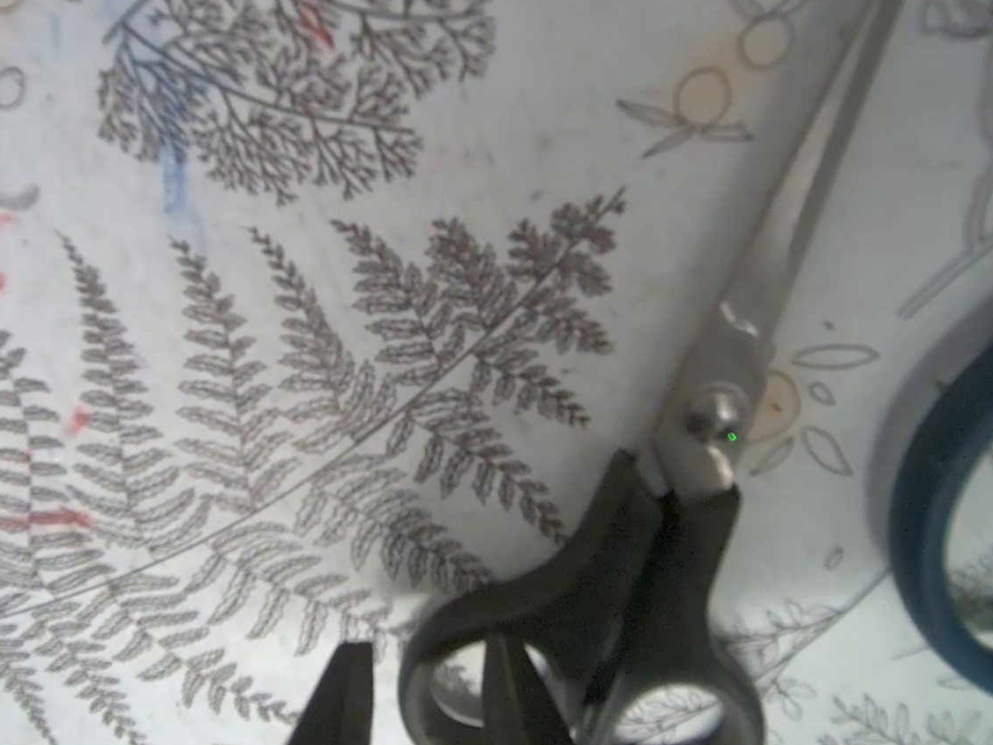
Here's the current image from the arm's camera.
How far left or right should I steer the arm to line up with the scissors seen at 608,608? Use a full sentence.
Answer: The lateral move that lines the hand up with the scissors seen at 608,608 is 2.9 centimeters right.
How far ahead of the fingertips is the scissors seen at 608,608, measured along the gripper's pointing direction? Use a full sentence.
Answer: The axial distance from the jaws to the scissors seen at 608,608 is 0.5 centimeters.
